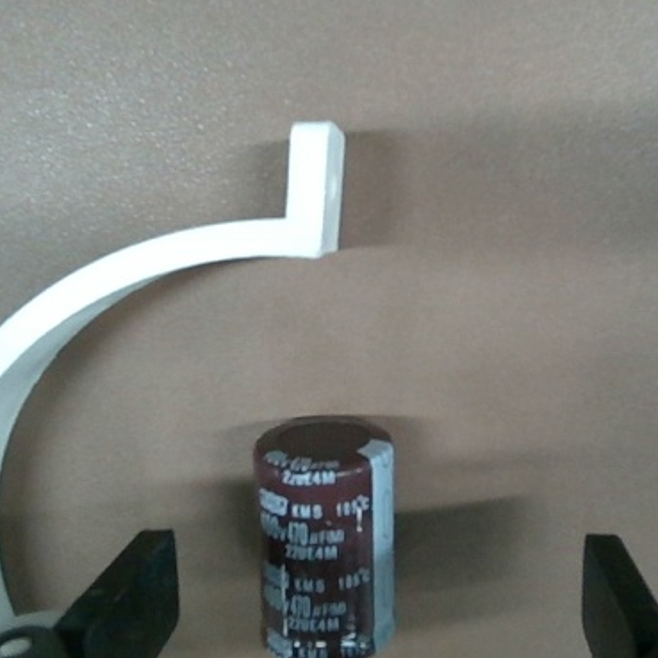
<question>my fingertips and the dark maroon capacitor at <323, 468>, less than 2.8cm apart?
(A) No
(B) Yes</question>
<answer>A</answer>
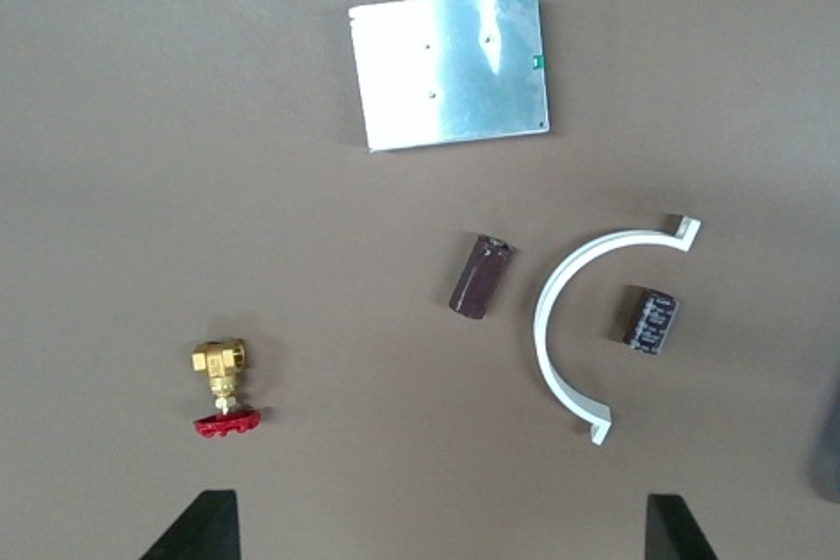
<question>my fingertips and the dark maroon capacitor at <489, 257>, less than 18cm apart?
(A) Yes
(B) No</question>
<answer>B</answer>
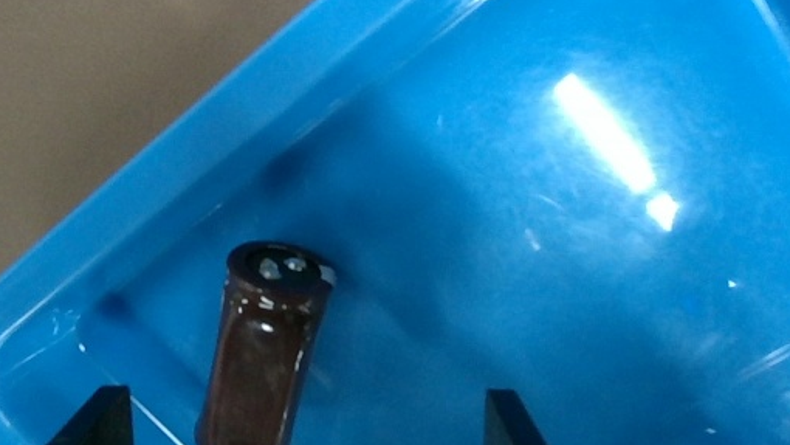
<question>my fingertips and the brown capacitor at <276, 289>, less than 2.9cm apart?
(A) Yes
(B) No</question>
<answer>B</answer>
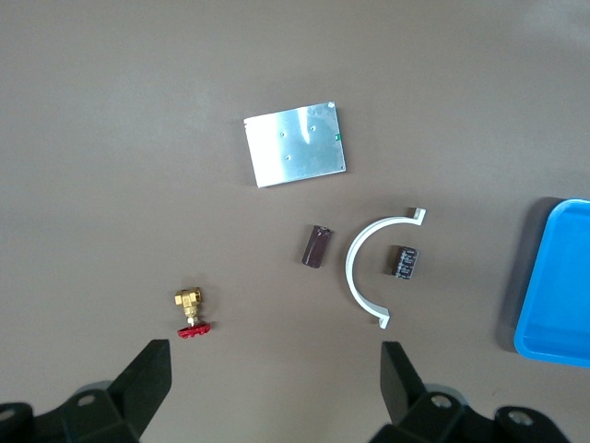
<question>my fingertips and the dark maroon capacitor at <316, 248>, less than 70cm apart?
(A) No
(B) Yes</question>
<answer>B</answer>
